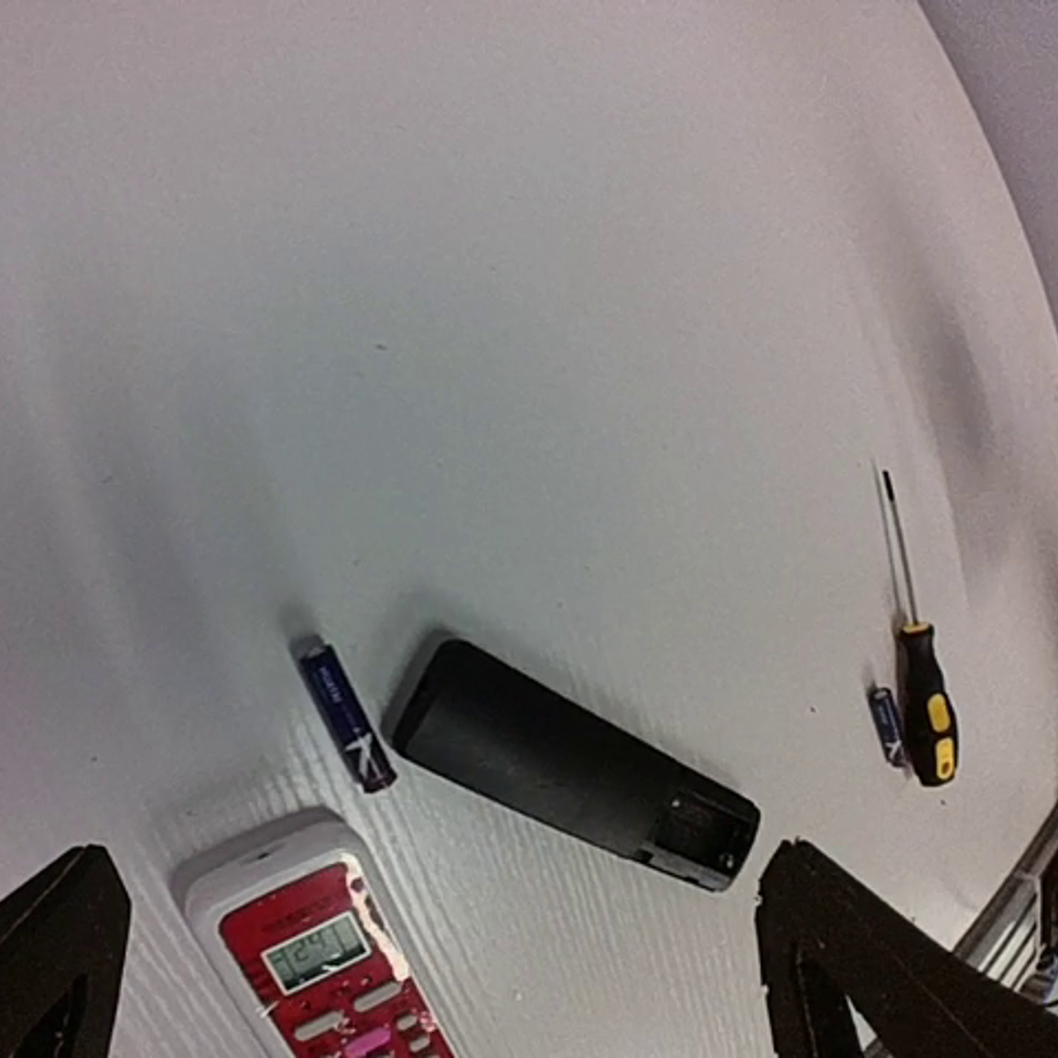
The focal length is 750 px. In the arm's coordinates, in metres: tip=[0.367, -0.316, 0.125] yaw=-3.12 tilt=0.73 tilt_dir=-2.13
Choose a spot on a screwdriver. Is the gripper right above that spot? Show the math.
Screwdriver: pixel (929, 715)
Where the gripper would land: (257, 763)
Error right in the image: about 0.298 m
Error up in the image: about -0.011 m, after correcting for the viewing angle (in raw pixels, the point is above the landing spot)
Image right, in the arm's axes = (cos(yaw), sin(yaw)) = (cos(-3.12), sin(-3.12)) = (-1.000, -0.022)
Image up, in the arm's axes = (-sin(yaw), cos(yaw)) = (0.022, -1.000)
Move = error right * image right + error up * image up = 0.298 * (-1.000, -0.022) + (-0.011) * (0.022, -1.000) = (-0.298, 0.004) m
Target = tip + move = (0.367, -0.316) + (-0.298, 0.004) = (0.069, -0.312) m
Distance to move = sqrt((-0.298)^2 + 0.004^2) = 0.298 m
Lined up (within 0.02 m)? 0.298 >= 0.02, so no
